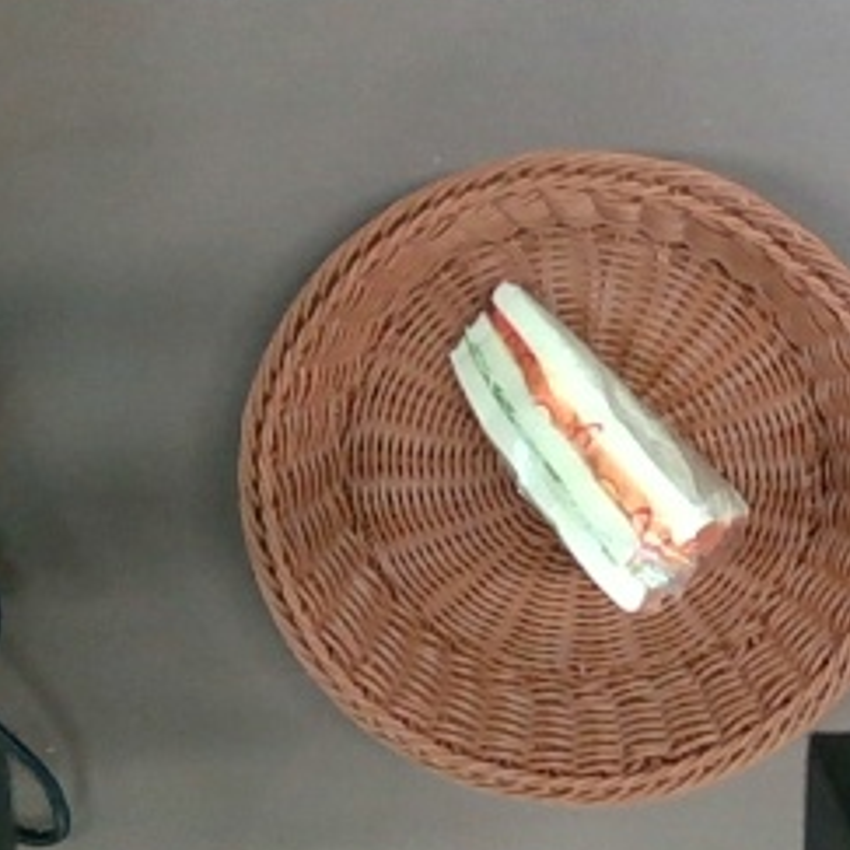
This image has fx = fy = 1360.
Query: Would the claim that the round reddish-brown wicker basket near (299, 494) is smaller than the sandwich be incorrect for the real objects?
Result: Yes.
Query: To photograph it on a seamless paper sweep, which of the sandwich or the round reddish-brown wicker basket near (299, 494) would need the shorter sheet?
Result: The sandwich.
